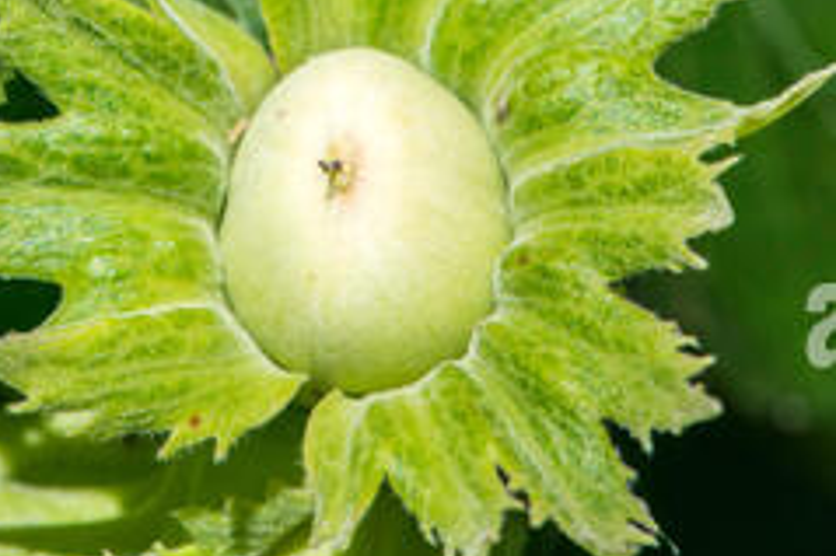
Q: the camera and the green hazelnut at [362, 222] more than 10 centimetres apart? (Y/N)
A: Y
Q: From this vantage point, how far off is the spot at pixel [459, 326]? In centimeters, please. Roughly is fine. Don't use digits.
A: Seventeen centimetres
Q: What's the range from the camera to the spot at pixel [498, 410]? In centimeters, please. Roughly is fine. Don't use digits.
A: Seventeen centimetres
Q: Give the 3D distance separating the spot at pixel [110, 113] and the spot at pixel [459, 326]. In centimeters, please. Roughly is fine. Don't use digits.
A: Two centimetres
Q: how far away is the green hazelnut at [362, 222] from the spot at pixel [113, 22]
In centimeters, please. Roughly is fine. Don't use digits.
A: Two centimetres
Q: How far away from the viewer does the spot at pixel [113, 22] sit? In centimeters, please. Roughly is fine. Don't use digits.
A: Seventeen centimetres
